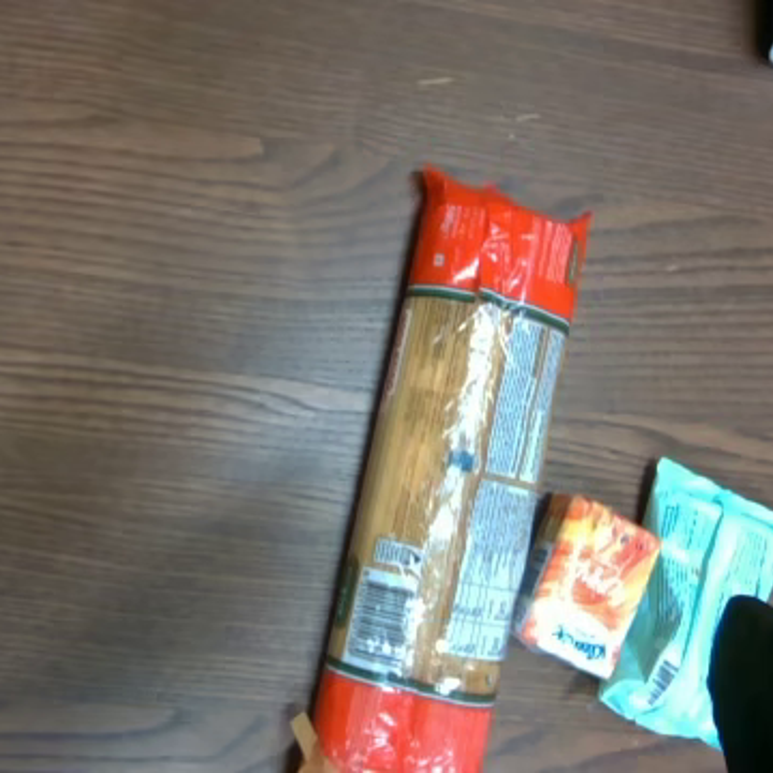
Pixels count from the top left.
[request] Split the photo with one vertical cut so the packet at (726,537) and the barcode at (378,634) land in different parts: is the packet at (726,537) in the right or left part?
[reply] right
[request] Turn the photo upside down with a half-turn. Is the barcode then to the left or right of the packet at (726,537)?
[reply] right
